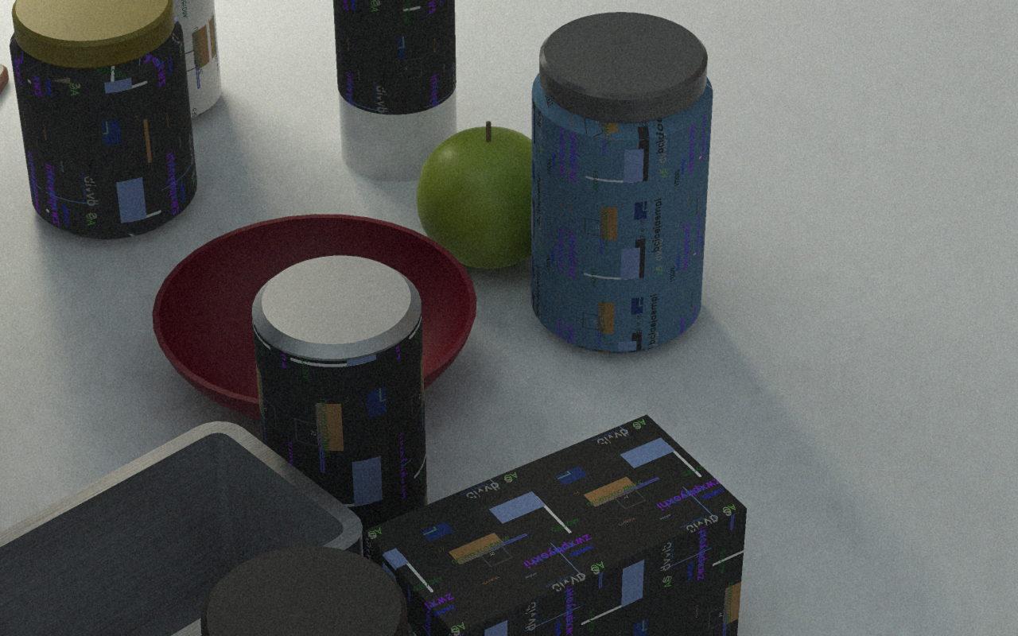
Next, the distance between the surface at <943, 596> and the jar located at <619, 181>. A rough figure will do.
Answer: 22cm
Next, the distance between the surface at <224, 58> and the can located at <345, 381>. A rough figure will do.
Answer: 44cm
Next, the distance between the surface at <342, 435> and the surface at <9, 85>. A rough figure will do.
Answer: 45cm
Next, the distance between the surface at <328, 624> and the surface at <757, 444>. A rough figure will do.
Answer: 34cm
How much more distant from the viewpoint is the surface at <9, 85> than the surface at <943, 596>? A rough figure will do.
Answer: 32cm
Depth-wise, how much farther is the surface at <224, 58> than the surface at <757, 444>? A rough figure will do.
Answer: 26cm
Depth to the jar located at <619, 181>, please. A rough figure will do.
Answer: 105cm
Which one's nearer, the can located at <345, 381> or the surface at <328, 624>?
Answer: the surface at <328, 624>
